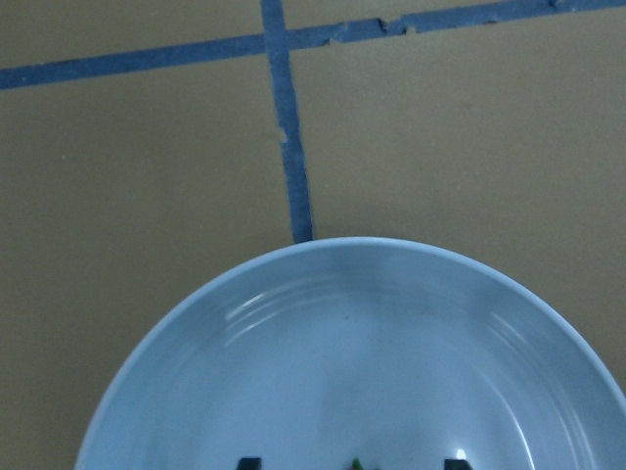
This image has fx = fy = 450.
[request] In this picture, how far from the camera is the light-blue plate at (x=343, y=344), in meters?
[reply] 0.182 meters
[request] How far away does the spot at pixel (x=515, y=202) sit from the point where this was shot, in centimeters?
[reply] 19.2 centimeters
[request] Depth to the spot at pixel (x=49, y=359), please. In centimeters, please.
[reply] 18.3 centimeters
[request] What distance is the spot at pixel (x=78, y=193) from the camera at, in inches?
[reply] 7.6 inches
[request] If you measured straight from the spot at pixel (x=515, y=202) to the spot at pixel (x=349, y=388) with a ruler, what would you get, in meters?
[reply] 0.104 meters
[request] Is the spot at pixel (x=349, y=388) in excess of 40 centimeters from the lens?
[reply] no
